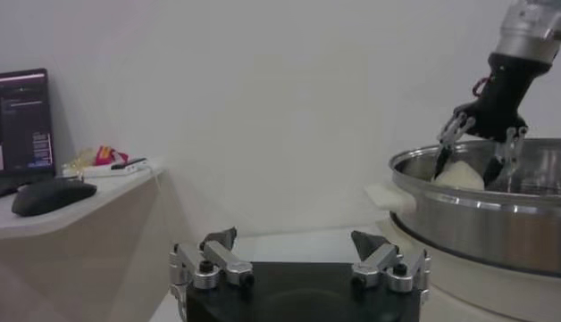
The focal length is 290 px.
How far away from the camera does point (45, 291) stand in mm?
831

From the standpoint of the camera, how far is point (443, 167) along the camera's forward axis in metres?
0.46

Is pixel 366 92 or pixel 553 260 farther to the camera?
pixel 366 92

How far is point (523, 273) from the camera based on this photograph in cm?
25.6

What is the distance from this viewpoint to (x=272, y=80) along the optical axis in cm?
66.3

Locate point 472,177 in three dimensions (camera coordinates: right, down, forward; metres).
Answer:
(0.282, 0.023, 0.425)

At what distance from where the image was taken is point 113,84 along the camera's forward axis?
699 millimetres

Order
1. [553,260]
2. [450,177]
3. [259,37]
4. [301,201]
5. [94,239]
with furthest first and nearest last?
[94,239], [301,201], [259,37], [450,177], [553,260]

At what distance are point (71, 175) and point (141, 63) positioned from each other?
29.3 cm

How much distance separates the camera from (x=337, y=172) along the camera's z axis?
2.278ft

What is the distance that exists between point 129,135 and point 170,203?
0.646 ft

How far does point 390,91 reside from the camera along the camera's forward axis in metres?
0.64

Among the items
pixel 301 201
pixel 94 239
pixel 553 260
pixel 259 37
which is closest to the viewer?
pixel 553 260

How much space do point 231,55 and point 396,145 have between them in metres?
0.42

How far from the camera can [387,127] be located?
2.166ft

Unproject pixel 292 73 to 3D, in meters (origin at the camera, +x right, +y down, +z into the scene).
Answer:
(0.027, -0.195, 0.656)

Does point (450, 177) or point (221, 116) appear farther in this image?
point (221, 116)

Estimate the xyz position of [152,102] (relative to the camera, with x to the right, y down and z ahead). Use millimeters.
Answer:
(-305, -140, 700)

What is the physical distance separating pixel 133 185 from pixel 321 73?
0.46 metres

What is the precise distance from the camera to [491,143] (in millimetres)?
464

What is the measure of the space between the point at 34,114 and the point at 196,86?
39.7cm

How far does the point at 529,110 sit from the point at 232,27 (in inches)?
26.15

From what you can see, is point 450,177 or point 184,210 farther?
point 184,210
